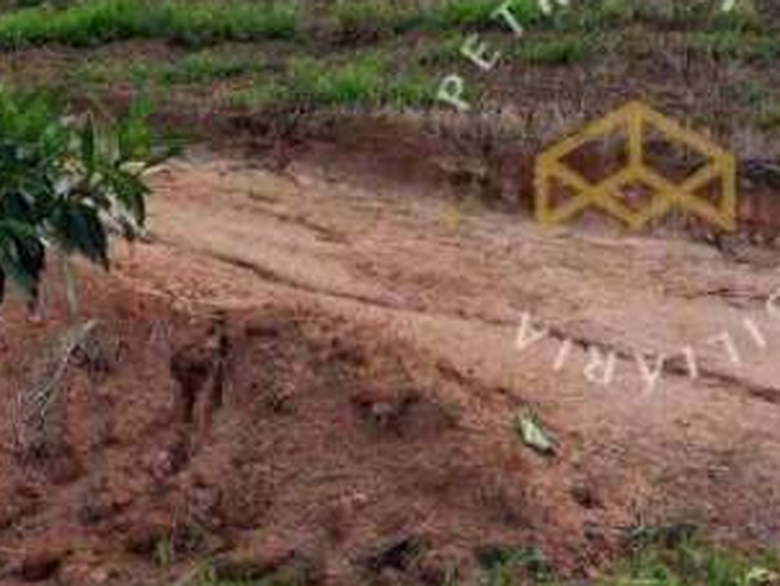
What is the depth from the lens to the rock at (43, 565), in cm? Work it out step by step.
Edge pixels: (17, 563), (66, 563)
Physical size parallel to the image plane ≈ 12.5 cm
Apparent size = 66 − 17 = 49 px
Focal length ≈ 1630 px
Distance = focal length × physical size ÷ apparent size = 1630 × 12.5 ÷ 49 = 415.8 cm
